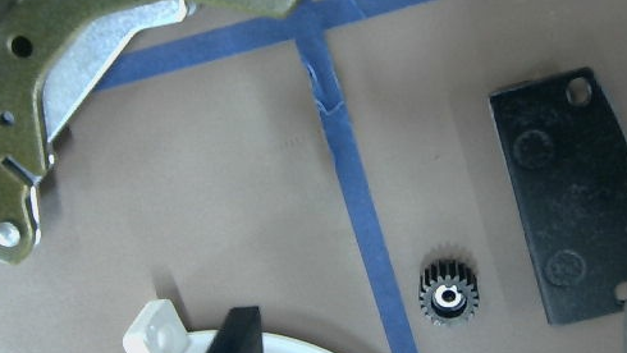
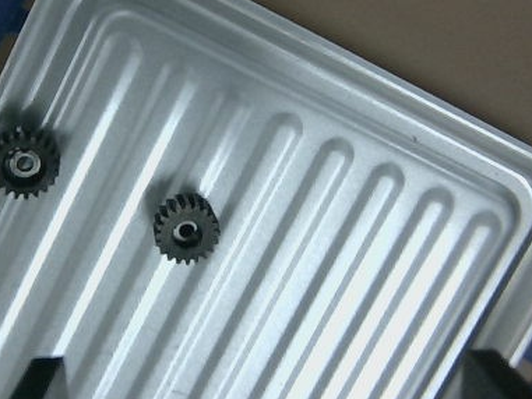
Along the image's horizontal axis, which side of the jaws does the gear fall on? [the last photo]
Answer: left
